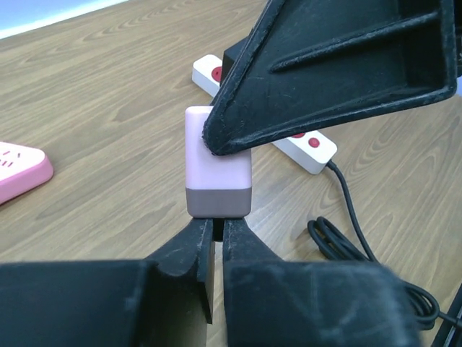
Seen from the wrist camera, if the arm fetches the white power strip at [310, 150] and brings it back to the gripper's starting point, is the trip back a move to the left?
A: no B: yes
B
Would it be correct to say the plug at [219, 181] sits farther from the lens than the white power strip?
A: yes B: no
B
Exchanging the plug with the white power strip, does the plug travel toward the image's right or left side?
A: right B: left
A
Suppose a leash fixed at the camera lets a toy go as far as the plug at most. Could the toy get to the white power strip?
A: no B: yes
A
